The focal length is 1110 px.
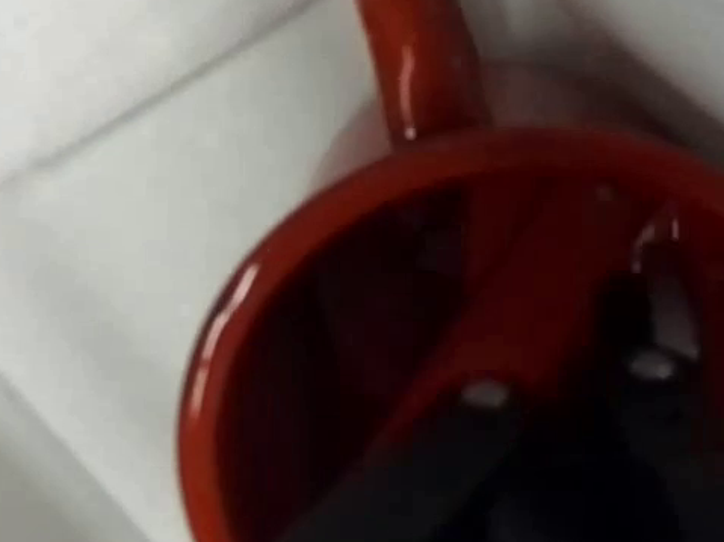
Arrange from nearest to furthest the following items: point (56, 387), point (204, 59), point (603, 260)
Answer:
point (603, 260) < point (204, 59) < point (56, 387)

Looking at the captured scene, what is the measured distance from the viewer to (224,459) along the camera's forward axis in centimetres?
15.6

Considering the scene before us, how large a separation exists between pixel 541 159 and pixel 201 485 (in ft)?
0.203

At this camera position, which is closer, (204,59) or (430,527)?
(430,527)

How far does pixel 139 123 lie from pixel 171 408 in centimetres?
6.3

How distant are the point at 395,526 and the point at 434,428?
0.016 metres

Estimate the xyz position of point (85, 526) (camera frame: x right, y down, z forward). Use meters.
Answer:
(-0.056, 0.053, 0.254)

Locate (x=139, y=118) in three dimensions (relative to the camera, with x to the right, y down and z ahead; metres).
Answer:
(-0.041, -0.029, 0.218)

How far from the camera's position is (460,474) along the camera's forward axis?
0.108m

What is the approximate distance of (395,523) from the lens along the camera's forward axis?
102 millimetres

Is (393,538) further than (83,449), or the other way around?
(83,449)

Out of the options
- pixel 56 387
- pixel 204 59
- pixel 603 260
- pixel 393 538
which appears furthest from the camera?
pixel 56 387

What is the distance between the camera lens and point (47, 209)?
0.229 m

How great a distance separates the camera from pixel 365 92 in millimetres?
212

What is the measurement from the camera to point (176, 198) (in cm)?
22.5

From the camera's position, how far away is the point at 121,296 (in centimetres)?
23.6

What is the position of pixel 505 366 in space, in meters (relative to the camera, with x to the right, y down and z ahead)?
(0.017, 0.011, 0.130)

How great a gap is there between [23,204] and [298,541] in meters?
0.145

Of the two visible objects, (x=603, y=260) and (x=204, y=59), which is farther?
(x=204, y=59)

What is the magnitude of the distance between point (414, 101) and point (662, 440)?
0.065m

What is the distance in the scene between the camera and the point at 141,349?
0.241 metres

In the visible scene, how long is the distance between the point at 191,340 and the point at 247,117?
0.050m

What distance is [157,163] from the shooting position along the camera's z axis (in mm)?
222
